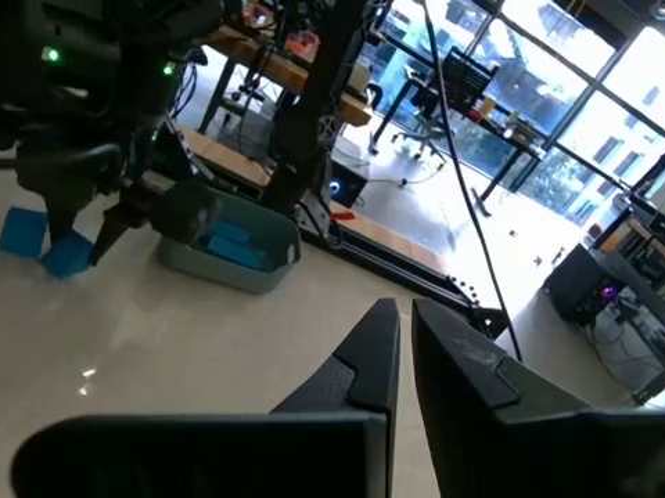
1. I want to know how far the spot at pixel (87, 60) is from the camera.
about 0.30 m
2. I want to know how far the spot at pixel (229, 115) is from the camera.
about 2.89 m
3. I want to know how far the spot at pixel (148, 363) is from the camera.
about 0.40 m
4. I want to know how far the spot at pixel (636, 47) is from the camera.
about 4.07 m
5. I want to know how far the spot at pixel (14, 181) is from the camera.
about 0.50 m
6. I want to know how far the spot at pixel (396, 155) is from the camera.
about 4.37 m
